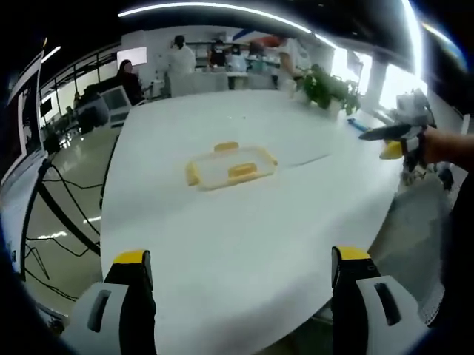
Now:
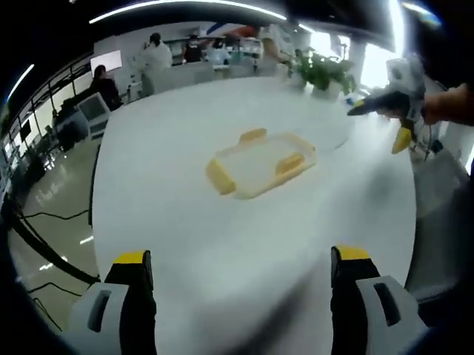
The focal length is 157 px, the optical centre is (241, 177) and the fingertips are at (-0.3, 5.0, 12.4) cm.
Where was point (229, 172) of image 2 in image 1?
[197, 171]
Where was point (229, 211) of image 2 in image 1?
[188, 196]
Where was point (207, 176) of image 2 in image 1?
[184, 171]
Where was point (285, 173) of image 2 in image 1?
[237, 177]
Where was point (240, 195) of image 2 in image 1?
[201, 188]
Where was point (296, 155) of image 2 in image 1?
[246, 165]
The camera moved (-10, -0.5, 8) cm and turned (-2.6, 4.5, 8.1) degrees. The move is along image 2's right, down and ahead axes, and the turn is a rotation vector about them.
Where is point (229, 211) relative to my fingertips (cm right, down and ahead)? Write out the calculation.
Same point in image 1: (188, 196)
Lens distortion: small
With the camera's turn undone = (188, 196) rotated by (2.6, -4.5, -8.1) degrees = (177, 198)
Shift in x = 177 − 229 = -52 px
Pixels from centre = 177 − 241 = -64 px
Depth = (focal length × move right − pixels from centre × move ahead) ÷ shift = (157 × (-10) − (-64) × 8) ÷ (-52) = (-1570 − (-512)) ÷ (-52) = -1058 ÷ (-52) = 20.3 cm
Right of the camera ≈ -1.6 cm
Down from the camera ≈ 4.6 cm
Offset = (right, down, depth) − fingertips = (-1.6, 4.6, 20.3) − (-0.3, 5.0, 12.4) = (-1.3, -0.4, 7.9) cm
Is that point where the fingertips would close? no
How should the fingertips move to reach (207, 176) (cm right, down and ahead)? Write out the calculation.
Same point in image 1: (184, 171)
Lens distortion: too large to triangulate
Estimated depth ≈ 24.2 cm
Right of the camera = (x − centre x) × depth ÷ focal length = (207 − 241) × 24.2 ÷ 157 = -5.2 cm
Down from the camera = (y − centre y) × depth ÷ focal length = (176 − 177) × 24.2 ÷ 157 = -0.2 cm
Offset = (right, down, depth) − fingertips = (-5.2, -0.2, 24.2) − (-0.3, 5.0, 12.4) = (-4.9, -5.2, 11.8) cm
Is that point where the fingertips would close? no
